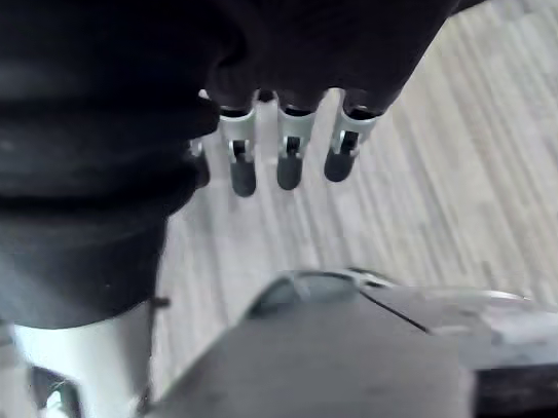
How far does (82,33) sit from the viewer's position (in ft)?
0.14

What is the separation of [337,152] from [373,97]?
0.06 meters

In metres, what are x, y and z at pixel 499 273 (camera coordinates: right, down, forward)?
(0.386, 0.113, 0.526)

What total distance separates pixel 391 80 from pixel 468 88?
687mm

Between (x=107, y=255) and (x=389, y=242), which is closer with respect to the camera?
(x=107, y=255)

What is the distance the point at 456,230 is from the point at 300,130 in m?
0.54

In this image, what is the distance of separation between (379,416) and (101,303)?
0.360 feet

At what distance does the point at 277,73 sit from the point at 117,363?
83mm

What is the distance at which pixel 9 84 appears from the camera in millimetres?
42

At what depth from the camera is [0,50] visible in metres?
0.04

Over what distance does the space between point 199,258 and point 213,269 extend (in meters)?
0.05

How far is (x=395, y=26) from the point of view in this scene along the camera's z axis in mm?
73

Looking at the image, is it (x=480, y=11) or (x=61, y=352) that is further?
(x=480, y=11)

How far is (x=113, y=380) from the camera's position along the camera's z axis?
76mm

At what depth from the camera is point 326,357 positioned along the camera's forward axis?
145 mm

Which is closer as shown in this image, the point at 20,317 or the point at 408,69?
the point at 20,317

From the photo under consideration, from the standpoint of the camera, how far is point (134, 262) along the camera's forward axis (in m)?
0.07

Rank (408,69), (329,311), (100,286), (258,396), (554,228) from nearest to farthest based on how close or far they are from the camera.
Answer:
1. (100,286)
2. (408,69)
3. (258,396)
4. (329,311)
5. (554,228)

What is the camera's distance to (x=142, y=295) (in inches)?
2.85

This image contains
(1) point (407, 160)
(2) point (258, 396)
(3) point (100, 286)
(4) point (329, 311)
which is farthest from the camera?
(1) point (407, 160)

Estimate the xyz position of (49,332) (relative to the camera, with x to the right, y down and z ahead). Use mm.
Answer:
(-49, 26, 64)

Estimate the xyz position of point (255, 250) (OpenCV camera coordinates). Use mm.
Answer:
(-57, 97, 726)

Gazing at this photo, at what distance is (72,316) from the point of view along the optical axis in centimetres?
6.4
